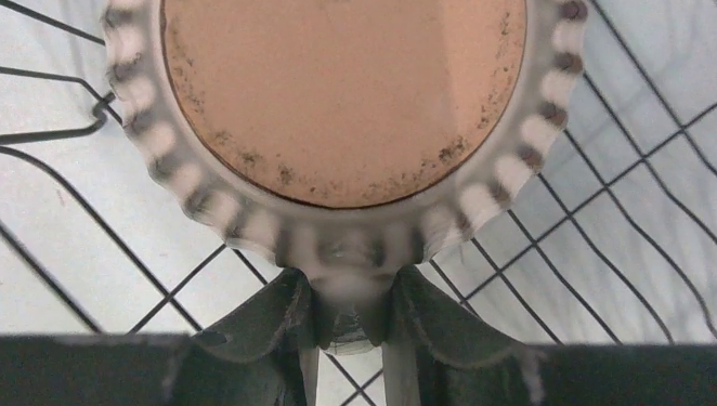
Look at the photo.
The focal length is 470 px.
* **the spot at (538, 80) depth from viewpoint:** 0.096 metres
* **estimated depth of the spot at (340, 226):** 0.103 metres
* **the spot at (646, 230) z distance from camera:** 0.295 metres
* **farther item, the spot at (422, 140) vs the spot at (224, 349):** The spot at (422, 140)
